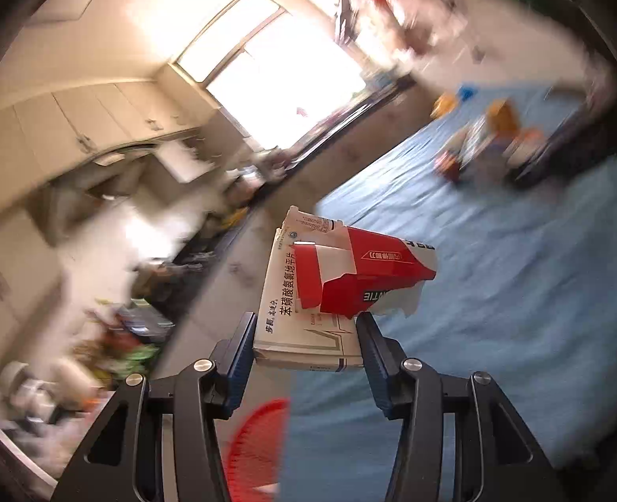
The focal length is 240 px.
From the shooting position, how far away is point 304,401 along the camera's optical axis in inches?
7.94

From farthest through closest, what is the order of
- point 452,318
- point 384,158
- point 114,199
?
point 114,199
point 384,158
point 452,318

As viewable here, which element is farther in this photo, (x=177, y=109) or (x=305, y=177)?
(x=177, y=109)

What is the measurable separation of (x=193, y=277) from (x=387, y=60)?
1876mm

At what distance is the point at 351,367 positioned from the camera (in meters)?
0.098

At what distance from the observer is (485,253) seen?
17.8 cm

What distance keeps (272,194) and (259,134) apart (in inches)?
31.45

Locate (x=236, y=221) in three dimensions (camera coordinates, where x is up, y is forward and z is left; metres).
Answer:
(0.189, 1.515, 0.461)

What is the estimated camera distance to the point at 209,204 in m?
2.090

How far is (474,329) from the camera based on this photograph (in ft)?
0.460

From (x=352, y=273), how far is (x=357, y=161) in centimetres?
157.2

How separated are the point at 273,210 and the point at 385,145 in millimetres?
931

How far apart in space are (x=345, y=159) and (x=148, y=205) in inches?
57.67

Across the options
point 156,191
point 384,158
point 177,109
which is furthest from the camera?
point 177,109

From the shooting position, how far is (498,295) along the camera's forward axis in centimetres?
14.2

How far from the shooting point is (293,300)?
0.376 feet

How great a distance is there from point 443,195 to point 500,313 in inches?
7.96

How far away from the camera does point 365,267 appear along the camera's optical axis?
0.115 m

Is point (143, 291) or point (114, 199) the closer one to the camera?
point (143, 291)

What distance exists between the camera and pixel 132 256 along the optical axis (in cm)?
121.9

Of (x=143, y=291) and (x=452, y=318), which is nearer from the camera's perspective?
(x=452, y=318)

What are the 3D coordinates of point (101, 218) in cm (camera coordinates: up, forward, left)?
(21.6, 112.4, 131.9)

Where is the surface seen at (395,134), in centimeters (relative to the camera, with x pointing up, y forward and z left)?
(76.1, 139.3, -56.9)
